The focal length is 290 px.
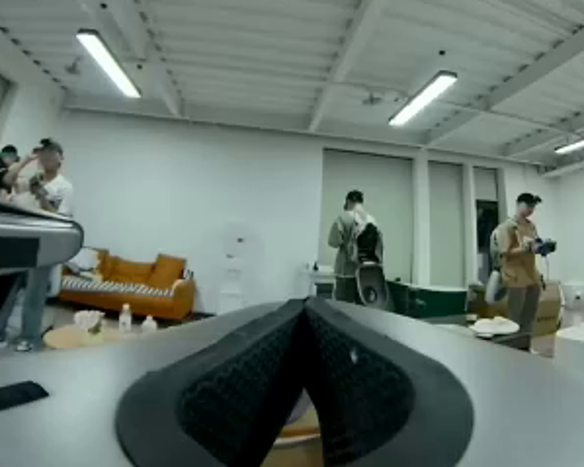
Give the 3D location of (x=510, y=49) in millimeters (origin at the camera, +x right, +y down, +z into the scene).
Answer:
(2001, -1552, 1916)

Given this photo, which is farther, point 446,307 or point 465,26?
point 446,307

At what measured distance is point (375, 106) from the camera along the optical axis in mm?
3404

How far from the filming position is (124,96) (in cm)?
364.6

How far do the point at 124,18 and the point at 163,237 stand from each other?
274.3cm

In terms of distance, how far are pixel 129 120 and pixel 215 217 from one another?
1.952 metres

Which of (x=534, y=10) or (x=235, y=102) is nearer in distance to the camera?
(x=534, y=10)

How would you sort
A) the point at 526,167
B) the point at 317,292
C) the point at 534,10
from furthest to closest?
the point at 526,167 → the point at 317,292 → the point at 534,10

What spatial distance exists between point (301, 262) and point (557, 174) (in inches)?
192.24

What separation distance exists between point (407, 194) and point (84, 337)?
4327 mm

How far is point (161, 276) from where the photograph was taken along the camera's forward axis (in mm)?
3672

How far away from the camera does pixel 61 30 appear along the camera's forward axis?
6.902 feet

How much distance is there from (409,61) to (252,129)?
7.862 feet

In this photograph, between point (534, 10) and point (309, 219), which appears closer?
point (534, 10)

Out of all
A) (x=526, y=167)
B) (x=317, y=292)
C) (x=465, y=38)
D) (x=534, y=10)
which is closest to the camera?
(x=534, y=10)

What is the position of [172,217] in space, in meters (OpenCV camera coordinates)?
(-1.611, -0.169, 3.895)

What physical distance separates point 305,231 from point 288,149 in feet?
3.928

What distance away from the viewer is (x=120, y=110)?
3.661m

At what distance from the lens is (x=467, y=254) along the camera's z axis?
14.706 ft

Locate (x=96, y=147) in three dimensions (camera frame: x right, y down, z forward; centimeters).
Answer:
(-286.5, -111.6, 374.6)

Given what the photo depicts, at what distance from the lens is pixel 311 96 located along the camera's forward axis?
332.2 centimetres

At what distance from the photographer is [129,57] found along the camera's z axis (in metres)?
2.574

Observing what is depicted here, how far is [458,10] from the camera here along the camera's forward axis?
1.595 metres
